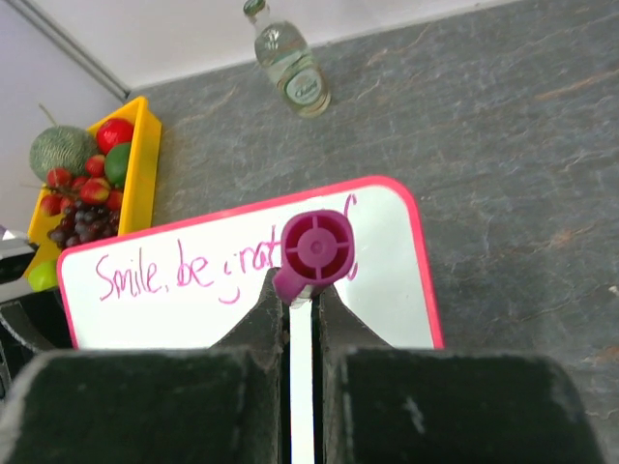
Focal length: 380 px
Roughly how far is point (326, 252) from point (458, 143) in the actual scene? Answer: 398 millimeters
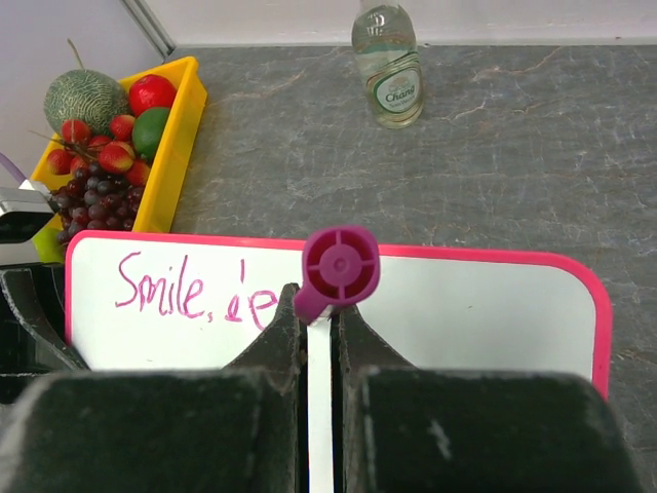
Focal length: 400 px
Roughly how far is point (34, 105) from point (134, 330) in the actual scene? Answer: 611 millimeters
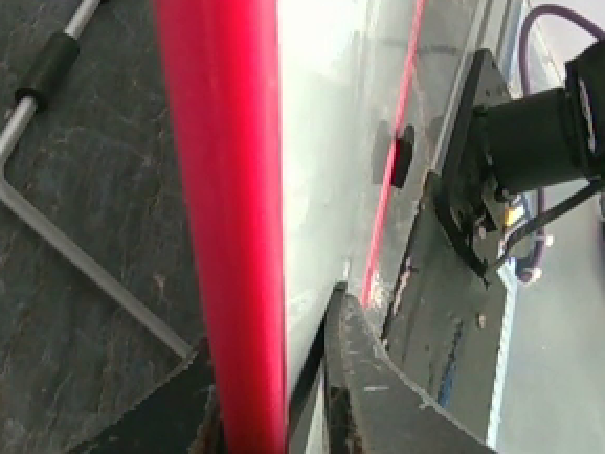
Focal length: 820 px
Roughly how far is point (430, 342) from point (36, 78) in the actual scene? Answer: 269 millimeters
